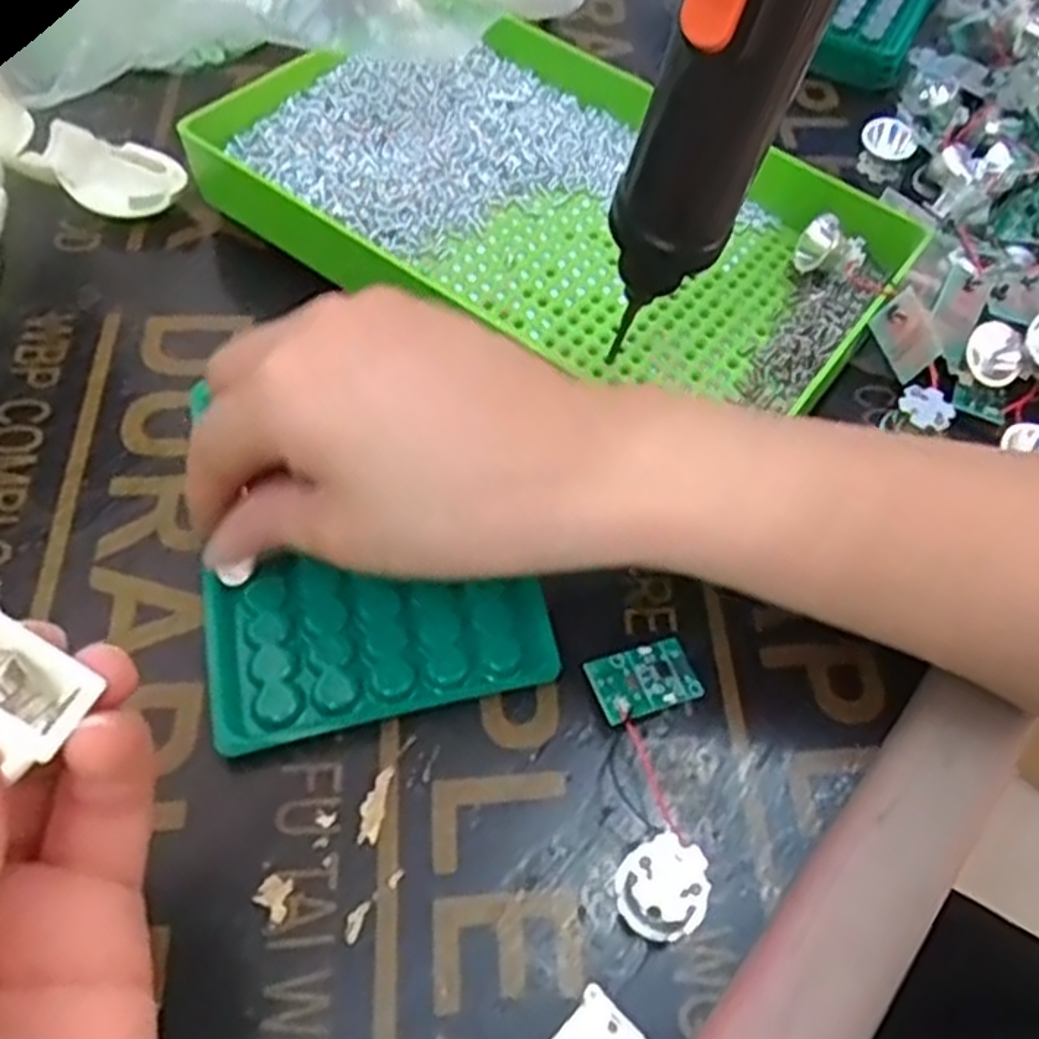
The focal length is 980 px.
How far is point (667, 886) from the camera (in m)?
0.24
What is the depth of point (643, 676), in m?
0.28
